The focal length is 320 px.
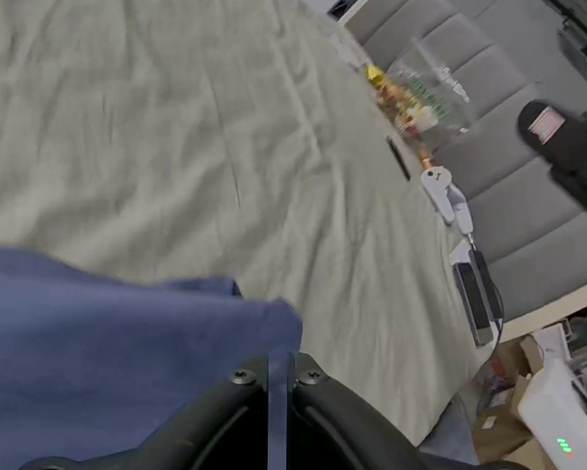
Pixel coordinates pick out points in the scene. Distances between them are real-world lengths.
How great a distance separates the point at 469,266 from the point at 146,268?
0.63m

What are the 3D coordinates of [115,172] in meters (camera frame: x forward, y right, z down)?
(0.221, -0.141, -0.049)

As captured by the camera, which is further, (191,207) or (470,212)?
(470,212)

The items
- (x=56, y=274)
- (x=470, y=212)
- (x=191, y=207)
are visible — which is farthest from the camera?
(x=470, y=212)

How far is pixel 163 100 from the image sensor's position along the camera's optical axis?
0.29 m

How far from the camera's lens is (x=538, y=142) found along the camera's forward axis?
0.488 ft

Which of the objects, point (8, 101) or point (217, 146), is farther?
point (217, 146)

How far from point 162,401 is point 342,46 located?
97.0 centimetres

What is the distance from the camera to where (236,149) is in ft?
1.07

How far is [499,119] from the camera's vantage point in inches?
25.11

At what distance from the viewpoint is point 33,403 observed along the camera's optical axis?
0.11 metres

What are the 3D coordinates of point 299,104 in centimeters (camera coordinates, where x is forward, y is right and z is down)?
(47.3, 1.1, -20.6)

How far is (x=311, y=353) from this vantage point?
0.27 meters

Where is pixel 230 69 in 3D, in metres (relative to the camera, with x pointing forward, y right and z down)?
(0.397, -0.087, -0.232)

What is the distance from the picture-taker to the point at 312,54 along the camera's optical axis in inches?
25.35

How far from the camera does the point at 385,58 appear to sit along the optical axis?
0.86 m

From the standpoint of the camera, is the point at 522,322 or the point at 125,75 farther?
the point at 522,322

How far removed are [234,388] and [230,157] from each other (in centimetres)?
26.8

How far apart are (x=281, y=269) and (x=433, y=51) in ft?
2.71

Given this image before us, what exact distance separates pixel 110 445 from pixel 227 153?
276mm

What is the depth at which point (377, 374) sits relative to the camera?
311 mm

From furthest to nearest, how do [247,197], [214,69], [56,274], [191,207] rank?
1. [214,69]
2. [247,197]
3. [191,207]
4. [56,274]

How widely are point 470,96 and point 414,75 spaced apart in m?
0.22
